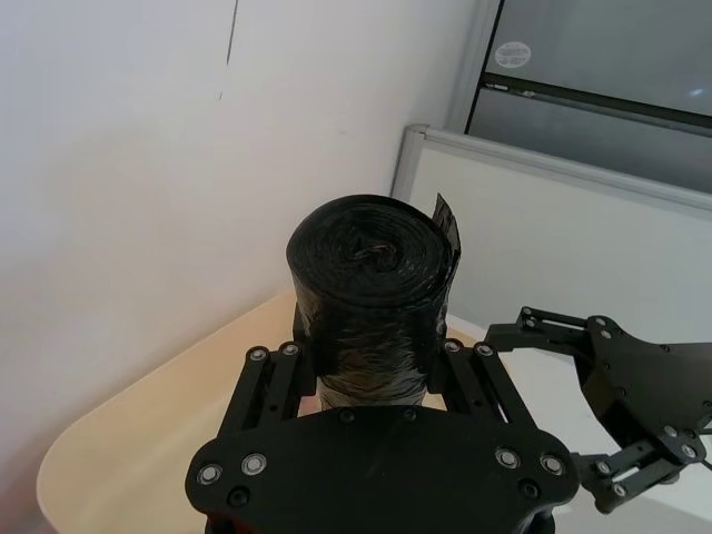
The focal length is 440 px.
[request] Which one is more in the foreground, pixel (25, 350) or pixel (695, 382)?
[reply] Pixel (695, 382) is nearer.
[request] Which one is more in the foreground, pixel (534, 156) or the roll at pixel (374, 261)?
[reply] The roll at pixel (374, 261) is nearer.
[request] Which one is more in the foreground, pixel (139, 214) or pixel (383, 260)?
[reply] Pixel (383, 260) is nearer.
